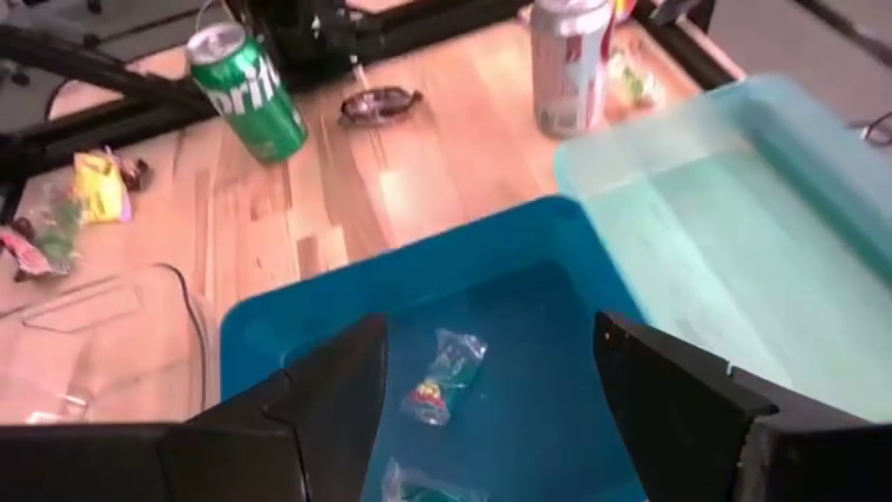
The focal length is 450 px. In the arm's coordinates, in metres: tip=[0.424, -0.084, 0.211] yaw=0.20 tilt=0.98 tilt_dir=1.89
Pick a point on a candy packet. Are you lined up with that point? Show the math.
Candy packet: pixel (428, 402)
Spot straight below the gripper: (531, 475)
Error right in the image ≈ -0.066 m
Error up in the image ≈ 0.047 m
Image right, in the arm's axes = (cos(yaw), sin(yaw)) = (cos(0.20), sin(0.20)) = (0.980, 0.199)
Image up, in the arm's axes = (-sin(yaw), cos(yaw)) = (-0.199, 0.980)
Move = error right × image right + error up × image up = -0.066 × (0.980, 0.199) + 0.047 × (-0.199, 0.980) = (-0.074, 0.033) m
Target = tip + move = (0.424, -0.084) + (-0.074, 0.033) = (0.350, -0.051) m
Length of the move = √((-0.074)² + 0.033²) = 0.081 m
Lined up (within 0.02 m)? 0.081 ≥ 0.02, so no
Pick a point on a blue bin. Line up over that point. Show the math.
Blue bin: pixel (509, 280)
Spot straight below the gripper: (531, 475)
Error right in the image ≈ -0.004 m
Error up in the image ≈ 0.137 m
Image right, in the arm's axes = (cos(yaw), sin(yaw)) = (cos(0.20), sin(0.20)) = (0.980, 0.199)
Image up, in the arm's axes = (-sin(yaw), cos(yaw)) = (-0.199, 0.980)
Move = error right × image right + error up × image up = -0.004 × (0.980, 0.199) + 0.137 × (-0.199, 0.980) = (-0.031, 0.133) m
Target = tip + move = (0.424, -0.084) + (-0.031, 0.133) = (0.393, 0.049) m
Length of the move = √((-0.031)² + 0.133²) = 0.137 m
Lined up before moving (within 0.02 m)? 0.137 ≥ 0.02, so no
